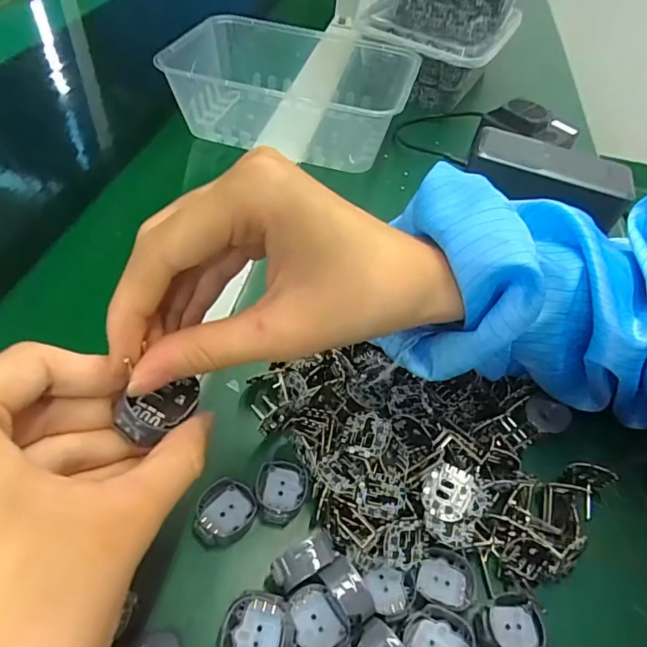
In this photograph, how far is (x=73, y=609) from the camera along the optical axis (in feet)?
0.349

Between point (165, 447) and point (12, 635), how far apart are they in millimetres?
62

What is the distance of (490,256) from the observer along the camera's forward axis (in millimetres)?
171

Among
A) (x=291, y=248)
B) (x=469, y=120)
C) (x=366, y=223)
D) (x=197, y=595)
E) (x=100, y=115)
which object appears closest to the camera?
(x=291, y=248)

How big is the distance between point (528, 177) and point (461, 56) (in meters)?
0.183

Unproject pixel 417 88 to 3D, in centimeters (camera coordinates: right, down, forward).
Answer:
(10.5, -26.2, 53.9)

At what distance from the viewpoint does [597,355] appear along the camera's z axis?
0.765 ft

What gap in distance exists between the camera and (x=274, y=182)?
0.146m

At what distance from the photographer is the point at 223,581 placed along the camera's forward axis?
0.711 ft

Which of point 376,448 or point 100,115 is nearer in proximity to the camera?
point 376,448

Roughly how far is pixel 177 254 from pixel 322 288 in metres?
0.047

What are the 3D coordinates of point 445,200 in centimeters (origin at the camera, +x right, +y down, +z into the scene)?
(4.8, -4.8, 18.9)

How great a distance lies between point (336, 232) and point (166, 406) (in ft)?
0.274

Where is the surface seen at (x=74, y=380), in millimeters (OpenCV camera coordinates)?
(-80, 18, 153)

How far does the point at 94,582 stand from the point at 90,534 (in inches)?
0.44

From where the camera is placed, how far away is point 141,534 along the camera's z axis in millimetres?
127

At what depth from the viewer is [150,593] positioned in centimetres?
20.4

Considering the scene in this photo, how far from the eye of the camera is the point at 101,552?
117 millimetres

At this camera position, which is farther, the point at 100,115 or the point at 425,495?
the point at 100,115

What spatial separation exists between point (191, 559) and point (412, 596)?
10.1cm

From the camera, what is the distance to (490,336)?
0.183 m

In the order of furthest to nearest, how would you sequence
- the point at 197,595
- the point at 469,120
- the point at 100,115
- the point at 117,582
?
the point at 100,115 > the point at 469,120 > the point at 197,595 > the point at 117,582

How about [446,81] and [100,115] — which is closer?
[446,81]
